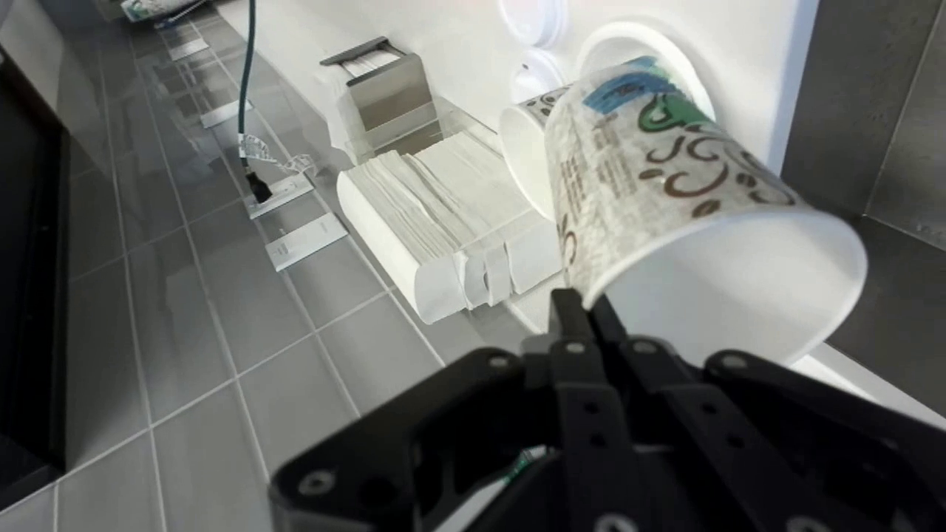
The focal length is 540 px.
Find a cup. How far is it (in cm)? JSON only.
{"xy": [727, 268], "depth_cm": 19.7}
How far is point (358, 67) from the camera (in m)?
0.784
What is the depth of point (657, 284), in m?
0.209
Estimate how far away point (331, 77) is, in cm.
76.8
